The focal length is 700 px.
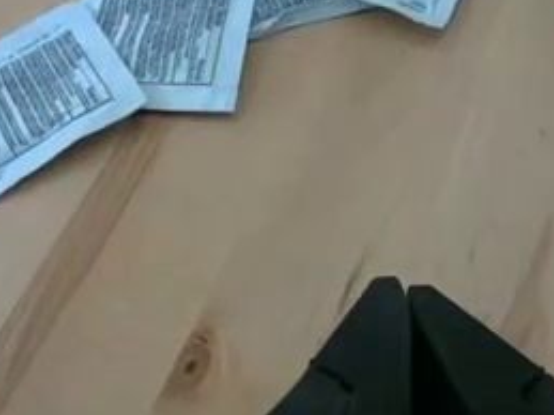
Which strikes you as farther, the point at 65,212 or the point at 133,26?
the point at 133,26

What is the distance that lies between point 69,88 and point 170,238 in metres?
0.056

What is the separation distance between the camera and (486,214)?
172 mm

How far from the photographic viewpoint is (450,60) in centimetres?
19.6

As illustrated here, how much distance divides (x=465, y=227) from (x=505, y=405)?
0.109 m

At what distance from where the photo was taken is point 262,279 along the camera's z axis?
17.2cm

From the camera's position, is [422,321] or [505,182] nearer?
[422,321]

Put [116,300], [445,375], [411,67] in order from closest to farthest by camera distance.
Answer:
[445,375]
[116,300]
[411,67]

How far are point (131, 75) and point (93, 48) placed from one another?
0.060 ft

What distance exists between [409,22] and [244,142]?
0.207ft

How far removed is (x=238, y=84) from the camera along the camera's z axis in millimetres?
200

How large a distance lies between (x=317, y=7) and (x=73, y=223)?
0.312ft

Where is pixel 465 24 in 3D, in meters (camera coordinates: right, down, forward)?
(0.057, -0.055, 0.202)

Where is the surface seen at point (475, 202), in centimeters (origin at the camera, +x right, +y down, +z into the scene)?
(5.1, -0.1, 17.4)

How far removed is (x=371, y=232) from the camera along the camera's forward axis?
17.4 cm

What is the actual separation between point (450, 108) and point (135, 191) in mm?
88

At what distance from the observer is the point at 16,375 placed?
0.168 m

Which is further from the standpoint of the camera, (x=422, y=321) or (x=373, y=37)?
(x=373, y=37)

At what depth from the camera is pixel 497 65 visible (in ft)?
0.637

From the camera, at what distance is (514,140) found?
18.2 centimetres

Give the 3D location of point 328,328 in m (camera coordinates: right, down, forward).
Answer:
(0.013, 0.028, 0.163)

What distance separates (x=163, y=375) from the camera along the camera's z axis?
0.536 feet

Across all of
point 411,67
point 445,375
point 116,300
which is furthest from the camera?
point 411,67
